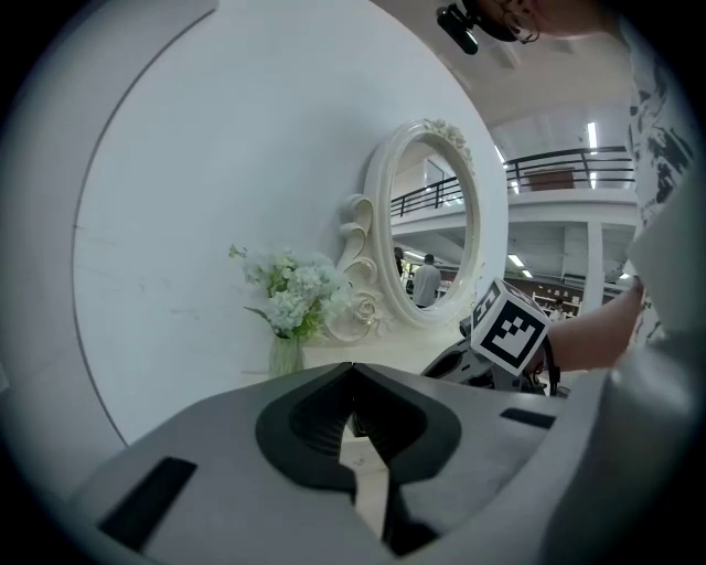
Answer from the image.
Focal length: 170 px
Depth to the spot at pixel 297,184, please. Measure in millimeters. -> about 311 mm
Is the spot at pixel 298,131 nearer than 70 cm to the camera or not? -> yes
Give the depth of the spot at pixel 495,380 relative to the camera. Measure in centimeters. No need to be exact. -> about 13 cm
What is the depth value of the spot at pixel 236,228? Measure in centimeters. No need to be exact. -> about 28 cm
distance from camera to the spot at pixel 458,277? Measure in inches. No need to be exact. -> about 23 in
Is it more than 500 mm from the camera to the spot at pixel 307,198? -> no
